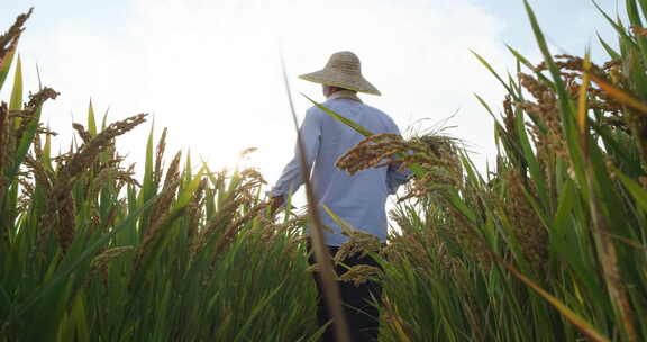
The light blue shirt is approximately 0.61m in width.
The picture puts the straw hat @ x=343, y=73 at a depth of 3.83m.
Measured along its longest side, the straw hat @ x=343, y=73 is about 0.42m.
From where the picture was taken, the green rice leaf @ x=17, y=88 is about 1.89m away.
